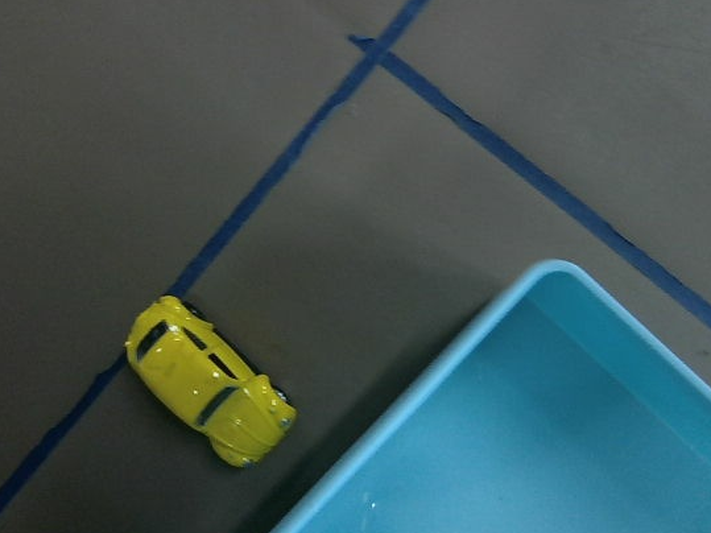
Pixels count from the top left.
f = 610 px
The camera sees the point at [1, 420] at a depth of 37.3 cm.
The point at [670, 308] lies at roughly 34.4 cm from the camera.
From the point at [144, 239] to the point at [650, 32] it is 31.7 cm.
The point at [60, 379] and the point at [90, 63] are 19.8 cm apart.
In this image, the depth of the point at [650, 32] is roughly 34.8 cm.
